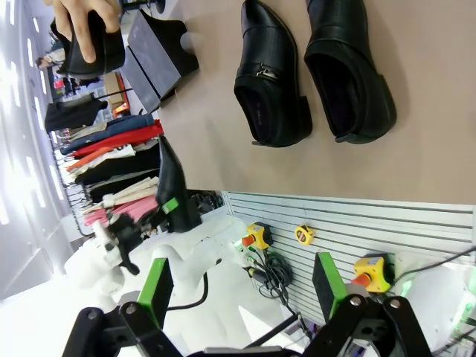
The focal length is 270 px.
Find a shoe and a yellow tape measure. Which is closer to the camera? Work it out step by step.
Shoe: at (344, 94), depth ≈ 32.5 cm
Yellow tape measure: at (305, 234), depth ≈ 76.8 cm
Depths: 32.5 < 76.8
Closer: shoe
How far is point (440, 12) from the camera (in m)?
0.195
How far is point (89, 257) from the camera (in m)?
0.574
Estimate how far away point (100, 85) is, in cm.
605.3
